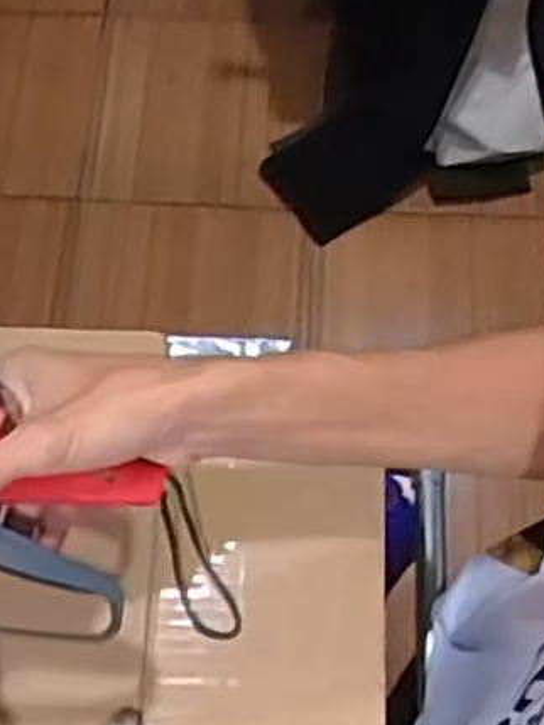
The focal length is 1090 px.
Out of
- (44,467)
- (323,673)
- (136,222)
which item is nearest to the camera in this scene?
(44,467)

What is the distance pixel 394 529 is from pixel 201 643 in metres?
0.425

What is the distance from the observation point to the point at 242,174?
1.867 m

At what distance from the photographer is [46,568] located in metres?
0.519

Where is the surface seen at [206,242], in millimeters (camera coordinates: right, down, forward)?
(-114, -213, 1933)

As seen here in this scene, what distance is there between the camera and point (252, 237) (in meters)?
1.923

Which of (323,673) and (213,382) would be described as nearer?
(213,382)

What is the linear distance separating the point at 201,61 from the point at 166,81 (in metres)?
0.094

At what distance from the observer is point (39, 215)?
6.107ft

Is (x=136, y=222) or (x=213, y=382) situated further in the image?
(x=136, y=222)

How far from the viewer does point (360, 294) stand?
1921mm

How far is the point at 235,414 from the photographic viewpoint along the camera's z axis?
1.707ft

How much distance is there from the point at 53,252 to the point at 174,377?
4.808 ft

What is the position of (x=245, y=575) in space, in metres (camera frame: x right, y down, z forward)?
(-0.014, 0.117, 0.601)

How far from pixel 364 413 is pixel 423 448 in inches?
1.44

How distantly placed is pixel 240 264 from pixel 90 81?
0.436 m

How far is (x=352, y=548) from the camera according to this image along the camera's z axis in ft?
1.988

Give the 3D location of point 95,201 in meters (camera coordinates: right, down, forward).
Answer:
(-0.295, -0.269, 1.842)

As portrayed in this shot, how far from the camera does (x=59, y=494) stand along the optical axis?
0.513 metres

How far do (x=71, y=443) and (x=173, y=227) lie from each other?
56.48 inches

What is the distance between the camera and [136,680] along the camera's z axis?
0.585m

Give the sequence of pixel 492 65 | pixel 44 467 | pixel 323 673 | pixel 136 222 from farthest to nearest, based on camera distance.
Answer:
pixel 136 222, pixel 492 65, pixel 323 673, pixel 44 467

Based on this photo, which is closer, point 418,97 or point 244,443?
point 244,443
